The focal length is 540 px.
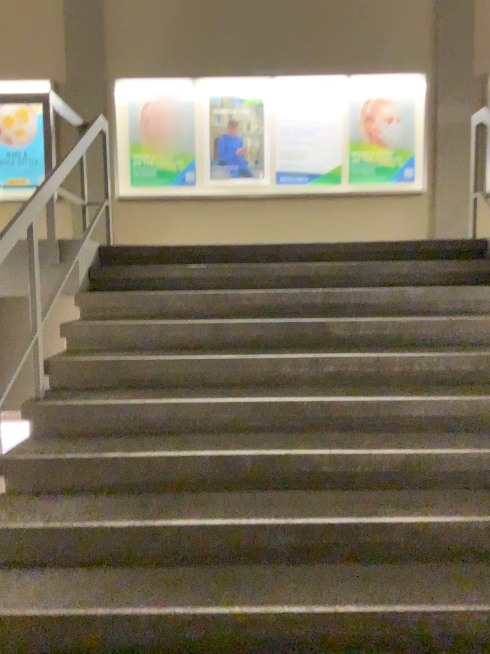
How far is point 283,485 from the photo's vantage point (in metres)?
2.24

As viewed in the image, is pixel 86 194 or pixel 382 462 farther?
pixel 86 194

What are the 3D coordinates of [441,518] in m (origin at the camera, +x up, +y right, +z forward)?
(-0.74, 0.74, 2.02)

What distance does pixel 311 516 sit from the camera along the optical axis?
6.82ft

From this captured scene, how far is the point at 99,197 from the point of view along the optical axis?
3.76 m

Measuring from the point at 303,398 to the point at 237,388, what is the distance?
0.41 m

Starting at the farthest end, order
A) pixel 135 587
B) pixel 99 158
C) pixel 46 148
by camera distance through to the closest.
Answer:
pixel 99 158, pixel 46 148, pixel 135 587

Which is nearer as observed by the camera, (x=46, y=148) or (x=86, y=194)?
(x=46, y=148)

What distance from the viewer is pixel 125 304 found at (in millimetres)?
3436

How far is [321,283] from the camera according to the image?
3.56m

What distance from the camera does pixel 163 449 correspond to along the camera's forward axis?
233cm

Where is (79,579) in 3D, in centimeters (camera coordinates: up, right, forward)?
(-93, -59, 193)

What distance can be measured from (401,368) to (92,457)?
59.6 inches

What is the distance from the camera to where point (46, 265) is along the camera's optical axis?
326 cm

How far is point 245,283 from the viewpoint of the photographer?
11.8 ft

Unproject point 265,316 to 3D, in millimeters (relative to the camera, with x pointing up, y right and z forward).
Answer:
(18, 130, 3281)

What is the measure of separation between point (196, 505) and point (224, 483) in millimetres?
158

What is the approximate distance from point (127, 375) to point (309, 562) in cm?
124

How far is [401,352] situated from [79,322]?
1879 mm

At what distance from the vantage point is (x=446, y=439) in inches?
93.0

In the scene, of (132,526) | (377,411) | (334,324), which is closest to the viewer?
(132,526)

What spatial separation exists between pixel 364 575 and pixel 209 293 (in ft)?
6.62
